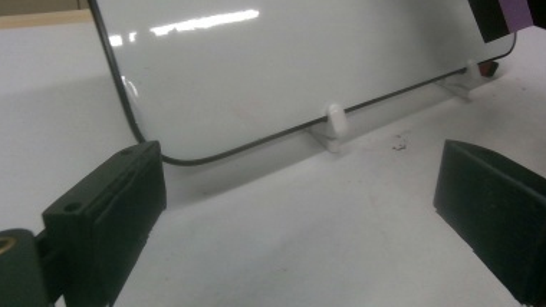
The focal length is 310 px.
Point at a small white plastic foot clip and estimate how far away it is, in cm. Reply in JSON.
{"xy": [328, 131], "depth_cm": 21.5}
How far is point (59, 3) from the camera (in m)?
1.100
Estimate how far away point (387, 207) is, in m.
0.195
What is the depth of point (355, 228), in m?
0.181
